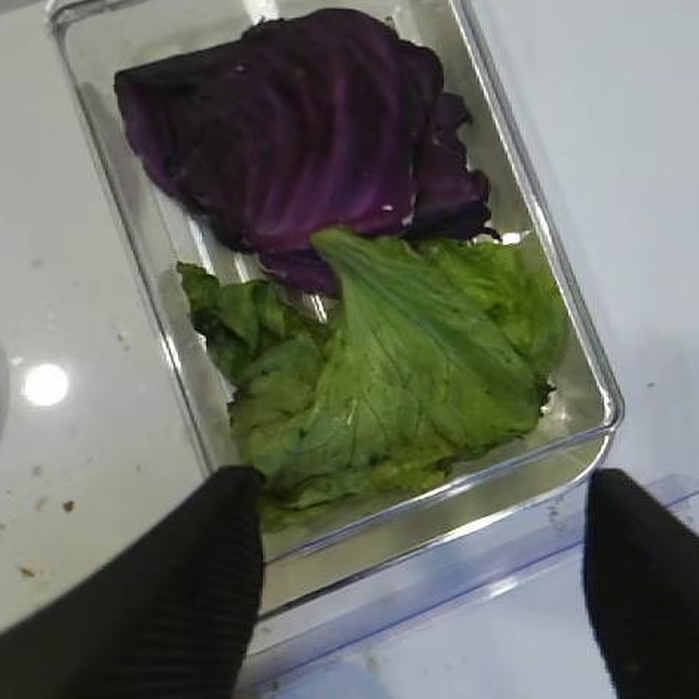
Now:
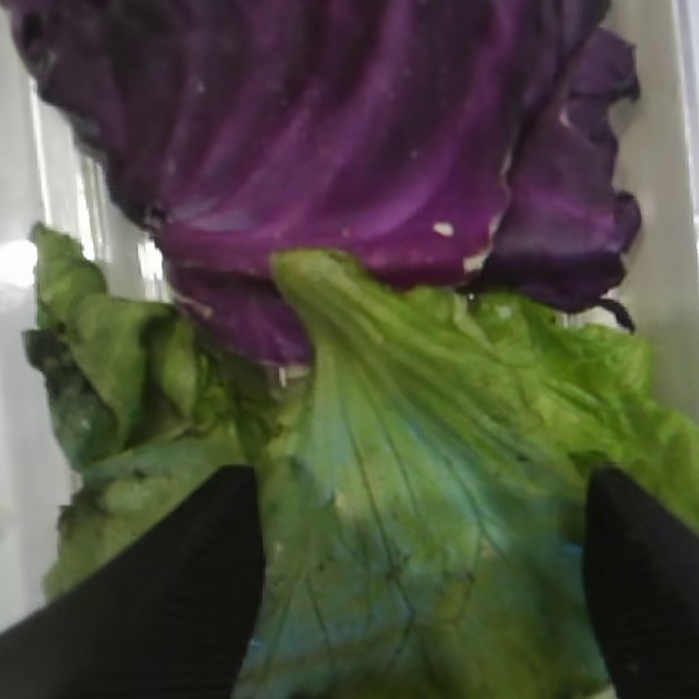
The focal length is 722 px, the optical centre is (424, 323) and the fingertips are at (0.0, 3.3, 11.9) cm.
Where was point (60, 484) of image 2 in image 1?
[223, 392]
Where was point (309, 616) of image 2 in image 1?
[369, 414]
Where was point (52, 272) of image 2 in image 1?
[192, 284]
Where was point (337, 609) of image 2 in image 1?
[382, 408]
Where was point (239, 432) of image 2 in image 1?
[312, 338]
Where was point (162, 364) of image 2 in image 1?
[264, 313]
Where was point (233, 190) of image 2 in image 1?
[283, 213]
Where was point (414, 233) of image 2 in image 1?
[374, 212]
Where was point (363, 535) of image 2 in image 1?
[385, 369]
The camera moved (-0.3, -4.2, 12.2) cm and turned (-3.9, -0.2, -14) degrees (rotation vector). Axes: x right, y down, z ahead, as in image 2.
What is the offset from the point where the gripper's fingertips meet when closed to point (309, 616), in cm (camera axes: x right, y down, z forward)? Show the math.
Same point in image 1: (369, 414)
Lens distortion: small
Without the rotation = (369, 414) rotated by (3.9, 0.2, 14) degrees = (358, 349)
Shift in y = 349 - 616 = -267 px
Pixels from centre = 349 - 323 = 26 px
Depth = (focal length * move down - pixels from centre * move ahead) / shift = (722 * (-4.2) - 26 * 12.2) / (-267) = (-3032.4 - 317.2) / (-267) = -3349.6 / (-267) = 12.5 cm
Right of the camera = (x - centre x) * depth / focal length = (309 - 424) * 12.5 / 722 = -2.0 cm
Down from the camera = (y - centre y) * depth / focal length = (616 - 323) * 12.5 / 722 = 5.1 cm
From the fingertips = (right, down, depth) - fingertips = (-2.0, 5.1, 12.5) - (0.0, 3.3, 11.9) = (-2.0, 1.8, 0.6) cm
Between the fingers? no
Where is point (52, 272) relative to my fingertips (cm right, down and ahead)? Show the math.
Same point in image 1: (192, 284)
Lens distortion: small
Without the rotation = (192, 284) rotated by (3.9, 0.2, 14) degrees = (215, 180)
Shift in x = 215 - 52 = 163 px
Pixels from centre = 215 - 424 = -209 px
Depth = (focal length * move right - pixels from centre * move ahead) / shift = (722 * (-0.3) - (-209) * 12.2) / 163 = (-216.6 - (-2549.8)) / 163 = 2333.2 / 163 = 14.3 cm
Right of the camera = (x - centre x) * depth / focal length = (52 - 424) * 14.3 / 722 = -7.4 cm
Down from the camera = (y - centre y) * depth / focal length = (272 - 323) * 14.3 / 722 = -1.0 cm
From the fingertips = (right, down, depth) - fingertips = (-7.4, -1.0, 14.3) - (0.0, 3.3, 11.9) = (-7.4, -4.3, 2.4) cm
Between the fingers? no
